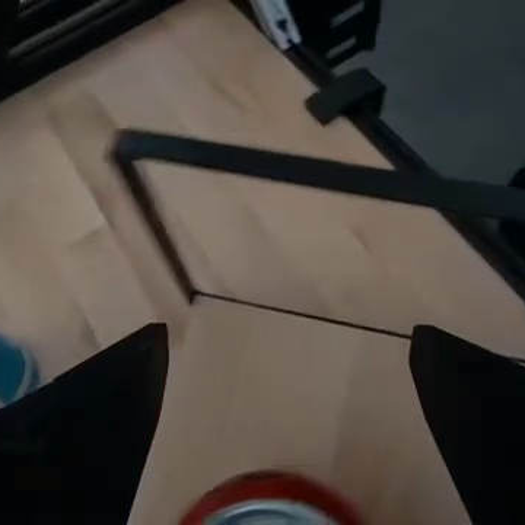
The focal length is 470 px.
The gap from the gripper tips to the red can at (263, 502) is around 4 cm.
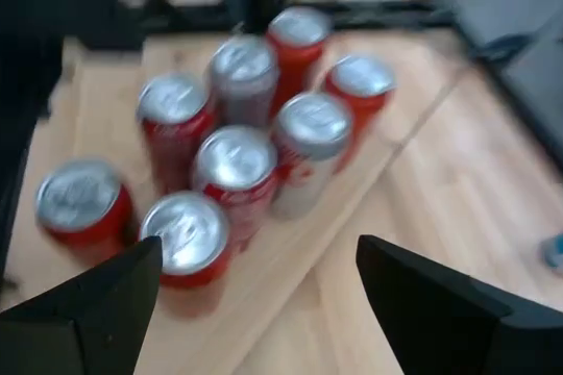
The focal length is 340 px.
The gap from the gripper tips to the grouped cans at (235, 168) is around 14 cm.
